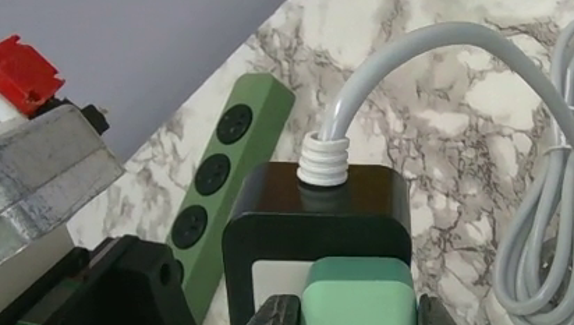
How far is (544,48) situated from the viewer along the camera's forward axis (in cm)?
38.7

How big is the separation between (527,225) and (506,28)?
0.551 ft

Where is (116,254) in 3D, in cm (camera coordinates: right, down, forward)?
(-5.7, 3.2, 21.4)

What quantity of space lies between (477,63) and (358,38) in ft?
0.395

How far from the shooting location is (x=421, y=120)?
42.3 cm

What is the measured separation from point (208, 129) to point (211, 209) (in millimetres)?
123

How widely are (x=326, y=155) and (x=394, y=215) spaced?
0.079 ft

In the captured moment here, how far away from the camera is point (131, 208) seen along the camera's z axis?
1.955 feet

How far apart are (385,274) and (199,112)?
0.484m

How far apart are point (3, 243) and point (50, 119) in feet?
0.107

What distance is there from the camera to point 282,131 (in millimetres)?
510

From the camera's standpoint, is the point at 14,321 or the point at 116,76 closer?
the point at 14,321

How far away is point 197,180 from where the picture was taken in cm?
49.9

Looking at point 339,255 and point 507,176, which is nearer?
point 339,255

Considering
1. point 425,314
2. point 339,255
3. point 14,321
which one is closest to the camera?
point 425,314

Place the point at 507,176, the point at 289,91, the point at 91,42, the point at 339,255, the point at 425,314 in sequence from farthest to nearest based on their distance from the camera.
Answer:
the point at 91,42
the point at 289,91
the point at 507,176
the point at 339,255
the point at 425,314

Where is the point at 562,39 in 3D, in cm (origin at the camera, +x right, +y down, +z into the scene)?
(16.4, -7.4, 34.8)

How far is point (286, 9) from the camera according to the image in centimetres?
58.7

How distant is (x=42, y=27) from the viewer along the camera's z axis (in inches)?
22.93

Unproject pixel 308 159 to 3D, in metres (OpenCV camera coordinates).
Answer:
(0.006, 0.000, 0.153)

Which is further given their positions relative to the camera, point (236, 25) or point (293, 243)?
point (236, 25)

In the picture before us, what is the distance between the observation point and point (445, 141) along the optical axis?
40.2cm

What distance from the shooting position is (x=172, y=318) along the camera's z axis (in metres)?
0.217
